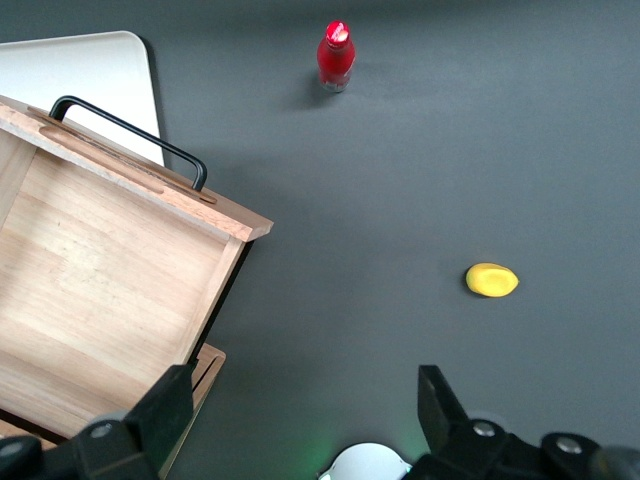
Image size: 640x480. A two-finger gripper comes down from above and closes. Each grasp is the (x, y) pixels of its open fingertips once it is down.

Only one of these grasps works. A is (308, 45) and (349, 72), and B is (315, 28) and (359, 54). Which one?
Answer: B

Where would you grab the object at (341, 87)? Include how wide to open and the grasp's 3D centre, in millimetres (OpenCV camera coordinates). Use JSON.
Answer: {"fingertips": [[311, 24], [358, 63]], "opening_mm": 75, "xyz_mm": [13, -244, 478]}

